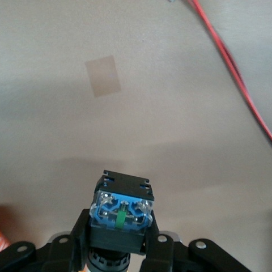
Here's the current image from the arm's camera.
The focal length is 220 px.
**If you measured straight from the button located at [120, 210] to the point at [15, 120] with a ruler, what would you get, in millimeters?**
around 126 millimeters

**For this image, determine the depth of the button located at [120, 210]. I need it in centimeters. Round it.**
around 12 centimeters

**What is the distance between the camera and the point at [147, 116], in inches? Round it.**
around 8 inches

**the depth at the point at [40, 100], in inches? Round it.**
around 7 inches

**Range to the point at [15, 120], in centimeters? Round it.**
around 19 centimeters

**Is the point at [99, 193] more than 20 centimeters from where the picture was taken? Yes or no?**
no

